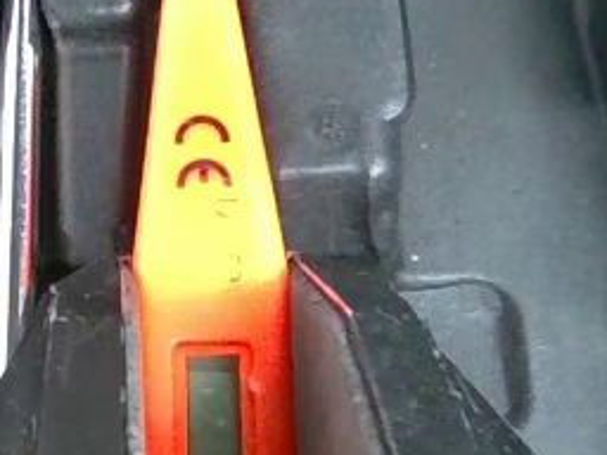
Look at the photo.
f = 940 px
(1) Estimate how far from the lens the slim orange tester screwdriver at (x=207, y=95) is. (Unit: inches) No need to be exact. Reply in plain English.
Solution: The depth is 4 inches.
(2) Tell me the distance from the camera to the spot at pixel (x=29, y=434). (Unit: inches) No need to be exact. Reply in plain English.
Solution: Roughly 3 inches.
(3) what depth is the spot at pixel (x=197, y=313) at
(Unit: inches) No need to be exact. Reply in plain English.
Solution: Around 4 inches.
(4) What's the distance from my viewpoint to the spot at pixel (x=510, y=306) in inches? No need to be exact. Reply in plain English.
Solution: The depth is 5 inches.
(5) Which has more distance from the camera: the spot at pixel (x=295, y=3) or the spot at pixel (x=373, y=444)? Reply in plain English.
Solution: Farther: the spot at pixel (x=295, y=3)
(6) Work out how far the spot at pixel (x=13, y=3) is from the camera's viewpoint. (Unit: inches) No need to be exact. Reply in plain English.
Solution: That's 4 inches.
